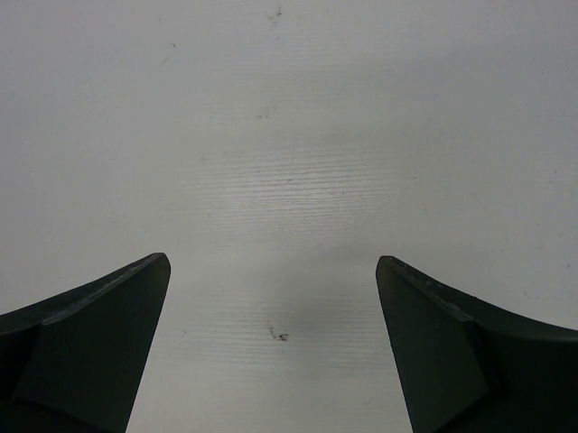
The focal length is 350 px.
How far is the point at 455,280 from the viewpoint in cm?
27.9

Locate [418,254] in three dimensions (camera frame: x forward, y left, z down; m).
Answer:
(0.282, -0.107, 0.026)

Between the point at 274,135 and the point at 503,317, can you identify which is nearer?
the point at 503,317

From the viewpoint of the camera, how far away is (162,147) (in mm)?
303

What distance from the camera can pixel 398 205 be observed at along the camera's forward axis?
28.5 centimetres

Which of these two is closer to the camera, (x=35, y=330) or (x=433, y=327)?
(x=35, y=330)

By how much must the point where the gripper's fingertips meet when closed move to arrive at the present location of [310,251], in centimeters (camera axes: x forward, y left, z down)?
(14.0, -2.6, 0.7)

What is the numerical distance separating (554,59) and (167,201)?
33.5 centimetres

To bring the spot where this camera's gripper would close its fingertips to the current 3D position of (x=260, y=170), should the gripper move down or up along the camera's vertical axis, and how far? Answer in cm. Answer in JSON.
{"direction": "up", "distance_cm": 6.1}

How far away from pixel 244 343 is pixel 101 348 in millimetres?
209

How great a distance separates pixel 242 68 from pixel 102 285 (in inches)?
9.74

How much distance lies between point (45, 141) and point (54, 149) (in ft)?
0.04

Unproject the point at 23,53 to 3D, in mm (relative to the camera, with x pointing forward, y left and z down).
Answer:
(319, 240, -154)

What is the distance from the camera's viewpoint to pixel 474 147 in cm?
28.1

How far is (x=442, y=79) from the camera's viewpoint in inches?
11.20

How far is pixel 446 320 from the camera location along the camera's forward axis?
0.289 feet

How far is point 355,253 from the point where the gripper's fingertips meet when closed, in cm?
15.1

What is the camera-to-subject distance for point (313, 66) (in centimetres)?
29.4

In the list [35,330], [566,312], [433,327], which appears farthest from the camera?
[566,312]

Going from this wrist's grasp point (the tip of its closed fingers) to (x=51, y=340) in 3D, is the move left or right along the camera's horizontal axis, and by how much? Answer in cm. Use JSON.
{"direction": "left", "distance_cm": 4.4}

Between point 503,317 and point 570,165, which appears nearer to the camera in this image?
point 503,317

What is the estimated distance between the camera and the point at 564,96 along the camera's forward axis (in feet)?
0.90

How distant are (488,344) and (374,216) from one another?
0.22 m

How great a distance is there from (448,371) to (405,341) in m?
0.03

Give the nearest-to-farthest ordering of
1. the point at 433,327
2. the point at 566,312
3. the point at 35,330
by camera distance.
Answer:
1. the point at 35,330
2. the point at 433,327
3. the point at 566,312

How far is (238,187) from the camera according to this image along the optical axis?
29.6cm

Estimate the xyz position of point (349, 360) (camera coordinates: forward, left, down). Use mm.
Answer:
(285, -52, 112)
